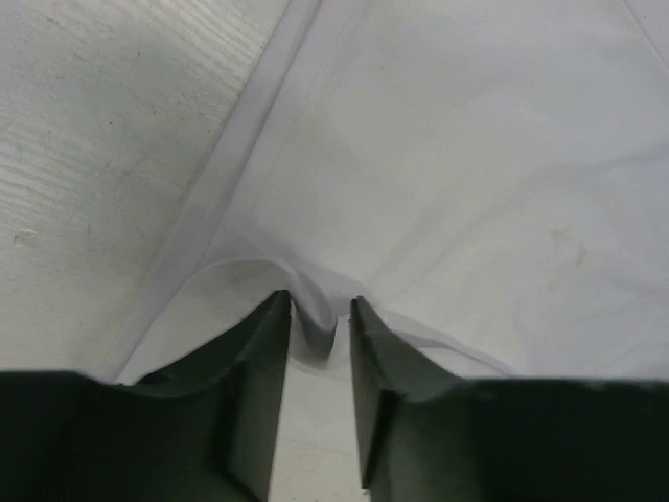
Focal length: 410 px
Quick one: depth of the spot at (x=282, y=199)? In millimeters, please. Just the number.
179
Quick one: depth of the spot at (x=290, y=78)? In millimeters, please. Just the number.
160
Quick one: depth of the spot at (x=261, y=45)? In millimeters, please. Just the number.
151
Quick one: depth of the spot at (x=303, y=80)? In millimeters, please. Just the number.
162
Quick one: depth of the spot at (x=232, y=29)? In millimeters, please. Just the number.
145
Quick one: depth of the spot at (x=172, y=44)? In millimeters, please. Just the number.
140
